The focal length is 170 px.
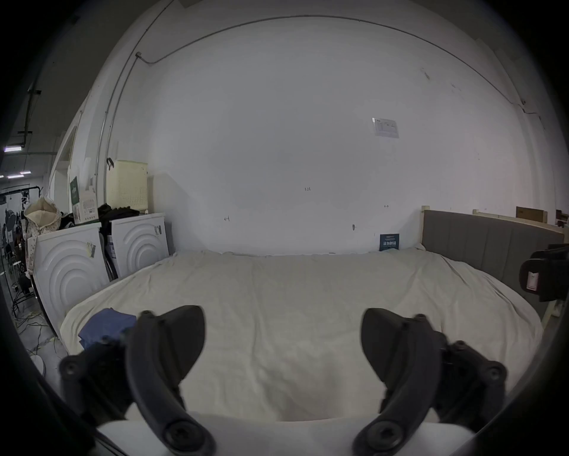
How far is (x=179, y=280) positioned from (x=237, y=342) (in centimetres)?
52.8

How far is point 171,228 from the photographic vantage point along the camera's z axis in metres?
1.40

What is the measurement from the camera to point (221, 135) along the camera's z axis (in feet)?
3.96

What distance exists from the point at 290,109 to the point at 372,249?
1275 mm

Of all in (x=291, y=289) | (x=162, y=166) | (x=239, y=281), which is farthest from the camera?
(x=162, y=166)

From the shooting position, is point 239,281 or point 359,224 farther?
point 359,224

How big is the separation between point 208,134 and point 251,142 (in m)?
0.43

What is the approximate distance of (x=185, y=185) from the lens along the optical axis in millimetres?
1315

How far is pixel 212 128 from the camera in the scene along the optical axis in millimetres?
1207

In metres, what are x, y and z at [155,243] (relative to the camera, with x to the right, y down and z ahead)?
(-1.070, 0.122, 1.131)

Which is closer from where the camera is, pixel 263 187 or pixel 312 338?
pixel 312 338

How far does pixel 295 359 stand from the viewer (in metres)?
0.32

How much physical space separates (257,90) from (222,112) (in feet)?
1.16

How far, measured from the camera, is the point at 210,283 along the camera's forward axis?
71.3 cm

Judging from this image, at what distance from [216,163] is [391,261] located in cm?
145.7

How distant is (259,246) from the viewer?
4.260 feet

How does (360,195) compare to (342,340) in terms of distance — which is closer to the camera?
(342,340)

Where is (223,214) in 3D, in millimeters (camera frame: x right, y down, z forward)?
(-499, -116, 1305)

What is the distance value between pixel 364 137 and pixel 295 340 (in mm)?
1345

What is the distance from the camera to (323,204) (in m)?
1.20

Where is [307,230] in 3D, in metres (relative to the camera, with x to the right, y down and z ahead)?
(0.168, 0.014, 1.237)

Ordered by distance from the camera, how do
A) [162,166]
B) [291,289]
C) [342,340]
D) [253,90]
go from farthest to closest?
[162,166]
[253,90]
[291,289]
[342,340]

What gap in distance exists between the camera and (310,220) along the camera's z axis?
1224 millimetres
